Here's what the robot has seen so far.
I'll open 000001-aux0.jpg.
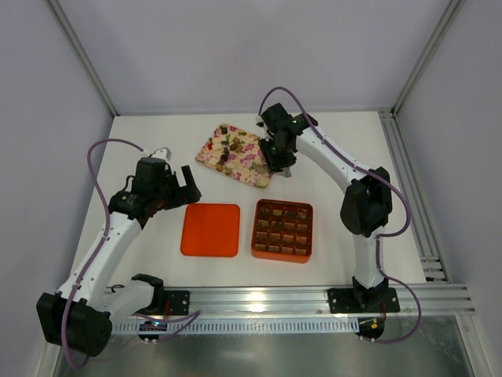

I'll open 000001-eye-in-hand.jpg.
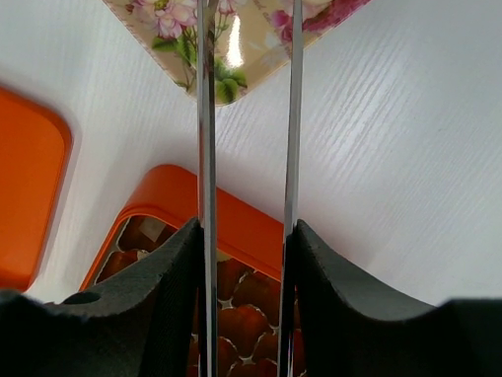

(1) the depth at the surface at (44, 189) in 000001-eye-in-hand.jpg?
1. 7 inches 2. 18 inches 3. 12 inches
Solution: 3. 12 inches
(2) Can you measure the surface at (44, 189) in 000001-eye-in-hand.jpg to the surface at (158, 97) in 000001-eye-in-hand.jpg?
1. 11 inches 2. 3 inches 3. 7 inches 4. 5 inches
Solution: 4. 5 inches
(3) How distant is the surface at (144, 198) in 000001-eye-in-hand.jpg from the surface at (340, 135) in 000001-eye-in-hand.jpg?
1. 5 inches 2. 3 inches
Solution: 1. 5 inches
